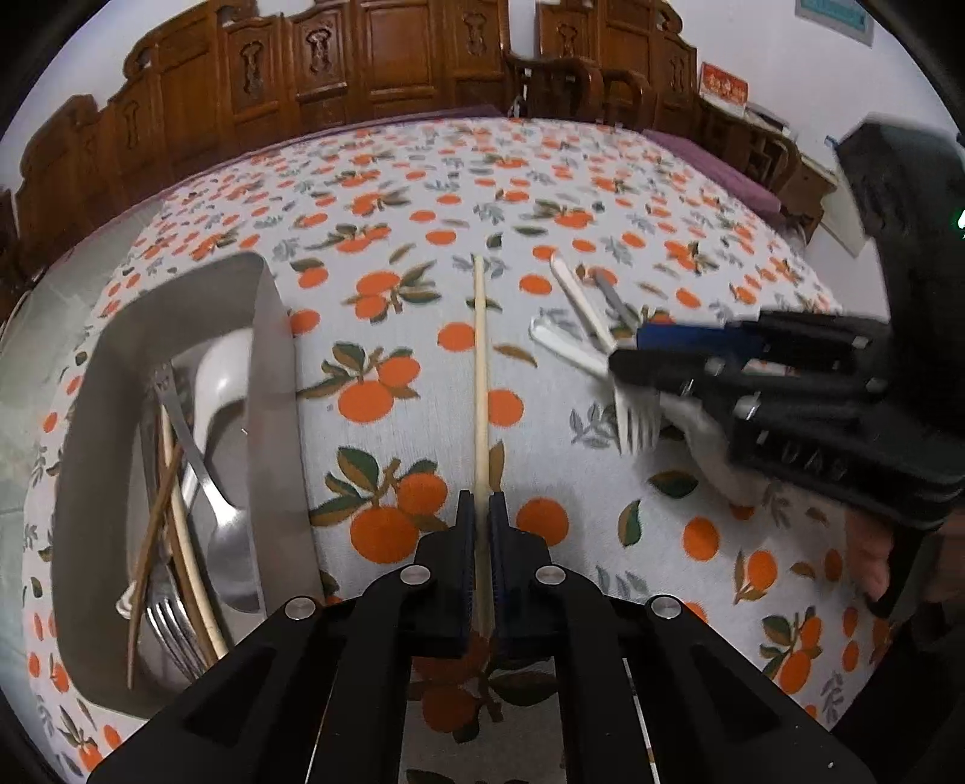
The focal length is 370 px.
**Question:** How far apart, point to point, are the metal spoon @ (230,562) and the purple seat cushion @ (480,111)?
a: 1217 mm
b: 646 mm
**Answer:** a

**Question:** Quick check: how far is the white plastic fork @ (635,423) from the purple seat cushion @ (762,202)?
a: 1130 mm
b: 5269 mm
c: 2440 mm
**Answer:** a

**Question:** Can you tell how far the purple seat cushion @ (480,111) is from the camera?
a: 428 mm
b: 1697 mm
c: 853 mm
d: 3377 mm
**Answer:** c

